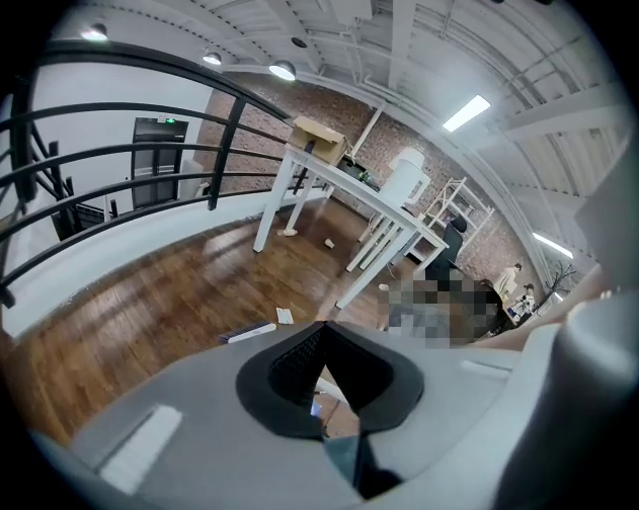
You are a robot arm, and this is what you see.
| deeper of the surface at <348, 135> and the surface at <355, 172> | the surface at <348, 135> |
| depth separation the surface at <195, 208> to the surface at <292, 210> | 104.8 cm |
| the surface at <227, 295> vs the surface at <216, 226> farther | the surface at <216, 226> |
| depth reading for the surface at <236, 163> | 371.6 cm |
| line length the surface at <236, 163> to the surface at <227, 295> | 456.8 cm |
| line length the surface at <216, 226> to the surface at <355, 172> | 110.6 cm |
